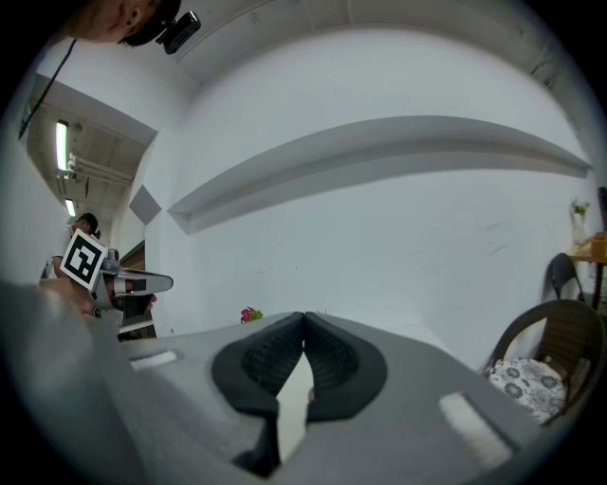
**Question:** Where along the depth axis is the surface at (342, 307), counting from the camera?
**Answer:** Roughly 51 cm.

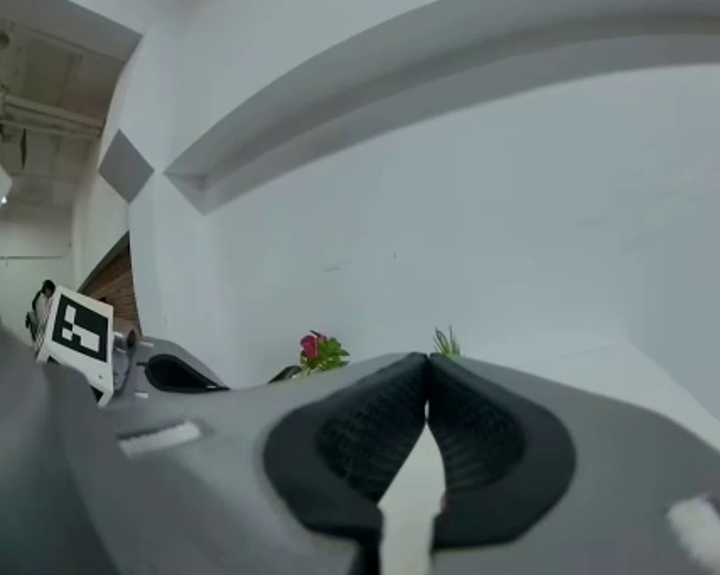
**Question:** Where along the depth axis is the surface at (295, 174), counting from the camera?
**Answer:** Roughly 68 cm.

